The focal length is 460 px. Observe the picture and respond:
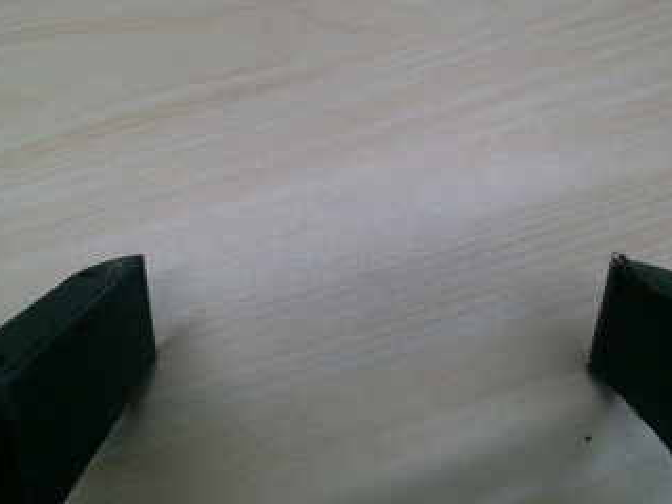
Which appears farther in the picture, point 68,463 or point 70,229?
point 70,229

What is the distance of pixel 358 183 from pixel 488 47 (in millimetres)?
66

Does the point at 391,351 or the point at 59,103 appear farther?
the point at 59,103

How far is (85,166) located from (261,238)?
0.05m

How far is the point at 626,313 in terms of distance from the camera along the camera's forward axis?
7.5cm

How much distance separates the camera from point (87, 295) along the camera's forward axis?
0.07 metres

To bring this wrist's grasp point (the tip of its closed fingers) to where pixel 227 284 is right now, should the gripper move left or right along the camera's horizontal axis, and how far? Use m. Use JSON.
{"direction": "left", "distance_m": 0.034}

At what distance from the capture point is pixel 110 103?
0.13 metres

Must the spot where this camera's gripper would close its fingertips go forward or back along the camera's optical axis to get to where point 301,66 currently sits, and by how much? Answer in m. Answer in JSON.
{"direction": "forward", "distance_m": 0.024}

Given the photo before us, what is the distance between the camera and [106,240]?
11.1 centimetres

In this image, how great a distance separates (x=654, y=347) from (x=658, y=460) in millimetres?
35

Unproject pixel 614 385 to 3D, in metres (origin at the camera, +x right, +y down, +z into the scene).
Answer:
(0.056, 0.027, 0.091)

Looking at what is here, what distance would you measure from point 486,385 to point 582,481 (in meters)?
0.02

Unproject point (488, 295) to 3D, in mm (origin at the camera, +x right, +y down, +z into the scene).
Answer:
(35, 10, 105)

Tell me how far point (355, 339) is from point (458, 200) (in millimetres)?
45

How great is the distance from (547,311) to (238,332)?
0.228 ft

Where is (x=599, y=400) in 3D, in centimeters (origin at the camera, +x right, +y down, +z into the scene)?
(5.5, 3.1, 9.5)

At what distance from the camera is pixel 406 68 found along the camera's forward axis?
0.14 meters

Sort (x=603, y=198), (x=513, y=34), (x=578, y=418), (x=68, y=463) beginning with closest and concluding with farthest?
(x=68, y=463) → (x=578, y=418) → (x=603, y=198) → (x=513, y=34)

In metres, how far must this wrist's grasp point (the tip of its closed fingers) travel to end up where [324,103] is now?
0.05

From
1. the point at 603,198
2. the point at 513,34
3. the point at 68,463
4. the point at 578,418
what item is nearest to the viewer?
the point at 68,463

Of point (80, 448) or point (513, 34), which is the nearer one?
point (80, 448)

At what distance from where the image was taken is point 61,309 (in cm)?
6.7

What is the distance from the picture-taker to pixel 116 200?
0.12 metres

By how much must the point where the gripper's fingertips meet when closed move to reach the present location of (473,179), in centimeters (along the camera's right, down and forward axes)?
(2.7, -2.6, 0.6)

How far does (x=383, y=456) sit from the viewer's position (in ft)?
0.29

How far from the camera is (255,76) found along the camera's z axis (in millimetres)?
136
